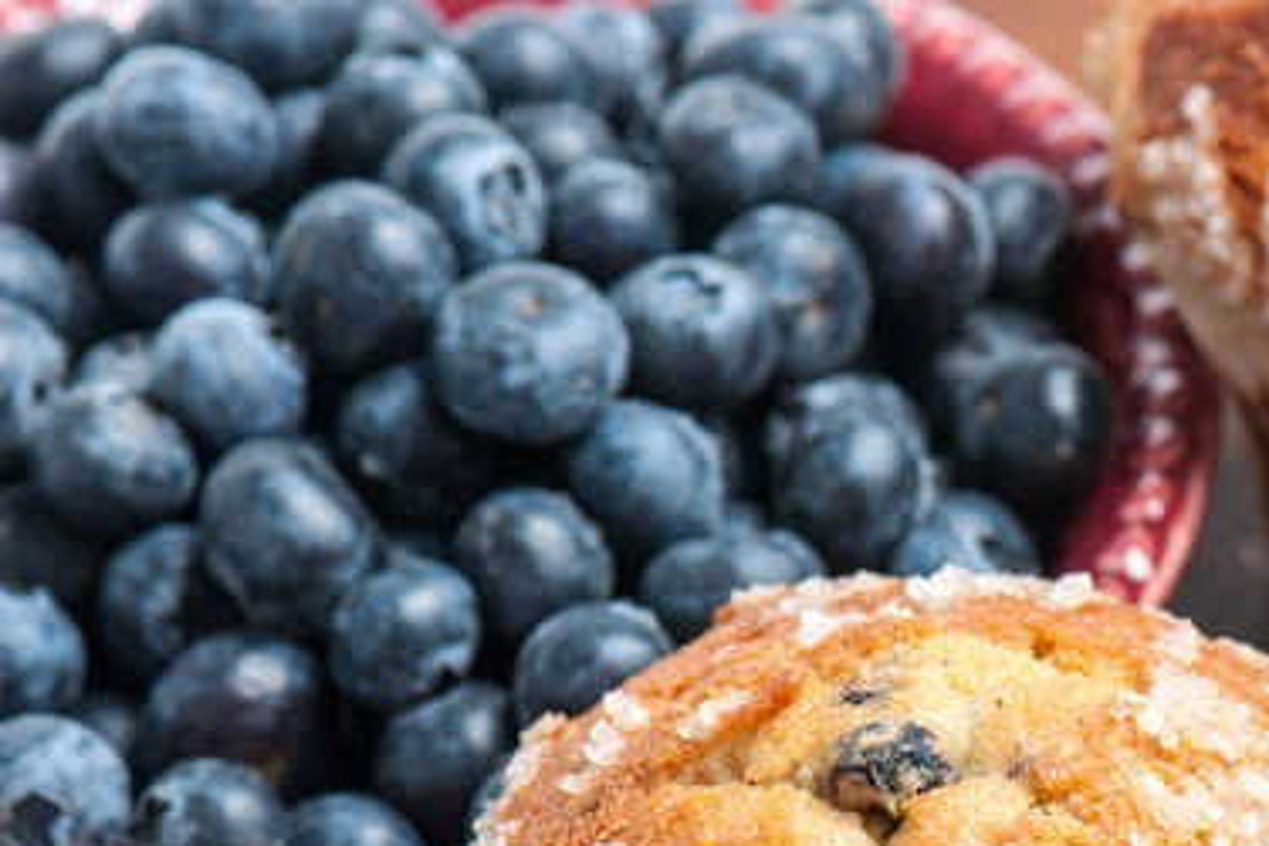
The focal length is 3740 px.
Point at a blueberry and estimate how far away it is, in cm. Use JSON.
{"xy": [285, 532], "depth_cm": 30.0}
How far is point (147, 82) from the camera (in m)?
0.319
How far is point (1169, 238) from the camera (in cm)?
32.2
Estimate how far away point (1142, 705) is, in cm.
26.0
